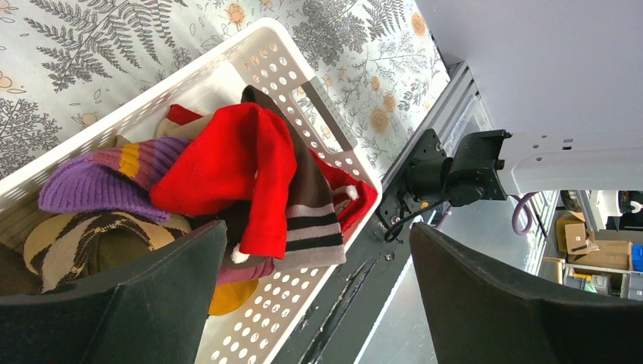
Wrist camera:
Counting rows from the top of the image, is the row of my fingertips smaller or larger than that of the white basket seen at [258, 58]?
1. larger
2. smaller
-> 1.
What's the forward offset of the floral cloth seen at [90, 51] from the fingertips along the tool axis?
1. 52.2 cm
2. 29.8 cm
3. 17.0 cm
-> 3.
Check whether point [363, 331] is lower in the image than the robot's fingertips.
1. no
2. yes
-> 2.
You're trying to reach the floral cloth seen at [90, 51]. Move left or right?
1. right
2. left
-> 2.
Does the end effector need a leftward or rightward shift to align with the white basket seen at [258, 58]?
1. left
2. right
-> 1.
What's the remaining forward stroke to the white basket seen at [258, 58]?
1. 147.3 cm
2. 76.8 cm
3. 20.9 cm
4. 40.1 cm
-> 3.
